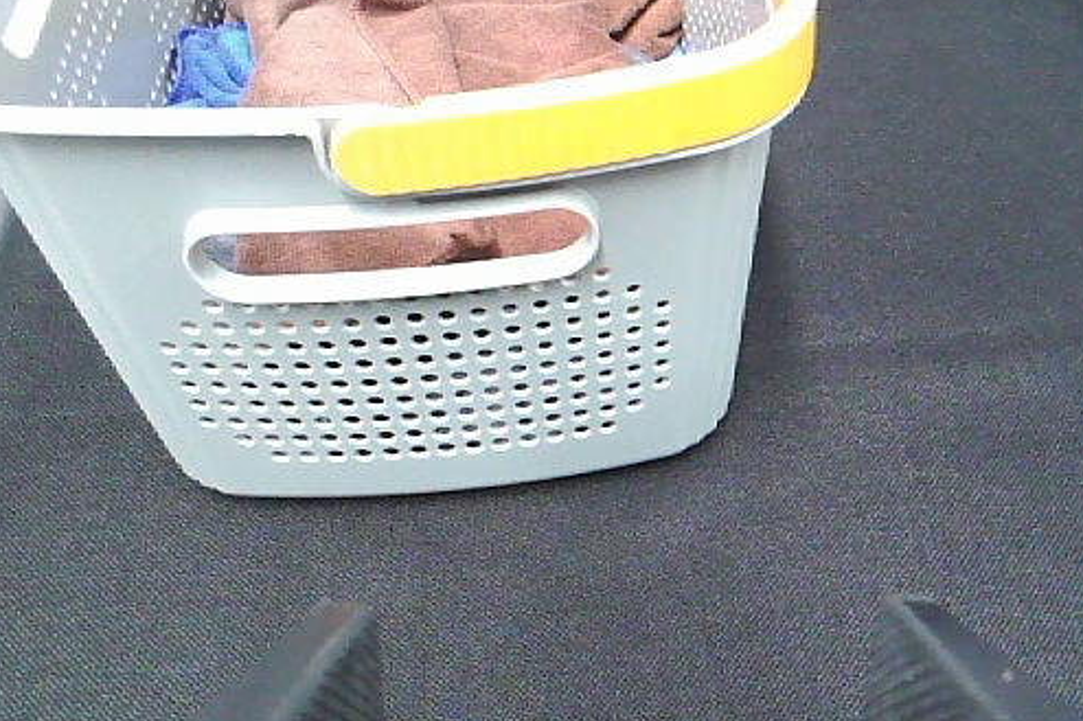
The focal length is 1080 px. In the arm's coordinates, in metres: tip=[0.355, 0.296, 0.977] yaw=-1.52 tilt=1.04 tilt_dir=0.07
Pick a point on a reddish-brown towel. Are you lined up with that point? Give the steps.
Reddish-brown towel: at (437, 16)
Where the gripper would land if lowered vertically: below the image
Offset right in the image ≈ -0.085 m
Offset up in the image ≈ 0.400 m
Image right, in the arm's axes = (cos(yaw), sin(yaw)) = (cos(-1.52), sin(-1.52)) = (0.051, -0.999)
Image up, in the arm's axes = (-sin(yaw), cos(yaw)) = (0.999, 0.051)
Move = offset right × image right + offset up × image up = -0.085 × (0.051, -0.999) + 0.400 × (0.999, 0.051) = (0.395, 0.105) m
Target = tip + move = (0.355, 0.296) + (0.395, 0.105) = (0.750, 0.401) m
Length of the move = √(0.395² + 0.105²) = 0.409 m
Lined up (within 0.02 m)? 0.409 ≥ 0.02, so no
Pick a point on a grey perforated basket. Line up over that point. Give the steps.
Grey perforated basket: at (450, 356)
Where the gripper would land if lowered vertically: below the image
Offset right in the image ≈ -0.059 m
Offset up in the image ≈ 0.188 m
Image right, in the arm's axes = (cos(yaw), sin(yaw)) = (cos(-1.52), sin(-1.52)) = (0.051, -0.999)
Image up, in the arm's axes = (-sin(yaw), cos(yaw)) = (0.999, 0.051)
Move = offset right × image right + offset up × image up = -0.059 × (0.051, -0.999) + 0.188 × (0.999, 0.051) = (0.185, 0.069) m
Target = tip + move = (0.355, 0.296) + (0.185, 0.069) = (0.540, 0.365) m
Length of the move = √(0.185² + 0.069²) = 0.197 m
Lined up before moving (within 0.02 m)? 0.197 ≥ 0.02, so no
